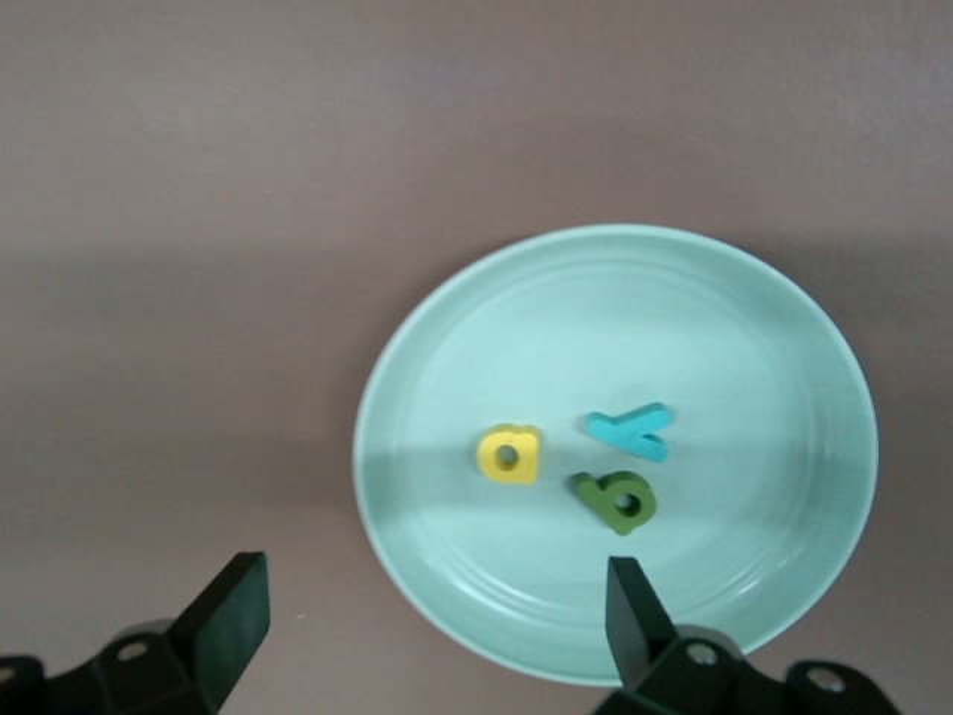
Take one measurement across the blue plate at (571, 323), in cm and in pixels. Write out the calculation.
Real size ≈ 19.7 cm
Edges: (361, 513), (867, 389)
Apparent size = √((867 − 361)² + (513 − 389)²) = 521 px
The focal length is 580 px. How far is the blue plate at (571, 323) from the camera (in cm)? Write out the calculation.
Depth = focal length × real size ÷ apparent size = 580 × 19.7 ÷ 521 = 21.9 cm
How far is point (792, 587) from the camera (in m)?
0.233
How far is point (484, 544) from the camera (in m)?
0.259
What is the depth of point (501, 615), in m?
0.262
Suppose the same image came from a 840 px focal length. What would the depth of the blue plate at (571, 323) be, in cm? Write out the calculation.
Depth = focal length × real size ÷ apparent size = 840 × 19.7 ÷ 521 = 31.8 cm
